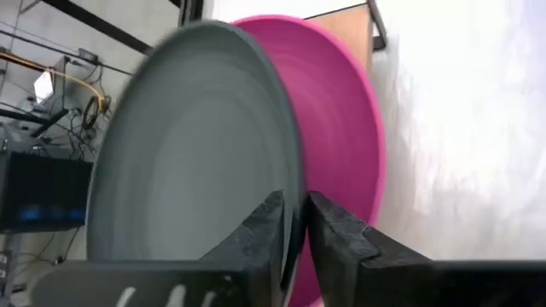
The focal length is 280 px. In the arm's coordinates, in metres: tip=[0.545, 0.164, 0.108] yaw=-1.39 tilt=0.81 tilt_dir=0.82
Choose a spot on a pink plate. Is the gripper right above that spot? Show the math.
Pink plate: pixel (321, 72)
Where the gripper would land: (366, 215)
Offset right in the image ≈ 0.002 m
Offset up in the image ≈ 0.073 m
Image right, in the arm's axes = (cos(yaw), sin(yaw)) = (cos(-1.39), sin(-1.39)) = (0.180, -0.984)
Image up, in the arm's axes = (-sin(yaw), cos(yaw)) = (0.984, 0.180)
Move = offset right × image right + offset up × image up = 0.002 × (0.180, -0.984) + 0.073 × (0.984, 0.180) = (0.072, 0.011) m
New position = tip + move = (0.545, 0.164) + (0.072, 0.011) = (0.617, 0.175) m
Distance to move = √(0.072² + 0.011²) = 0.073 m
Lined up (within 0.02 m)? 0.073 ≥ 0.02, so no
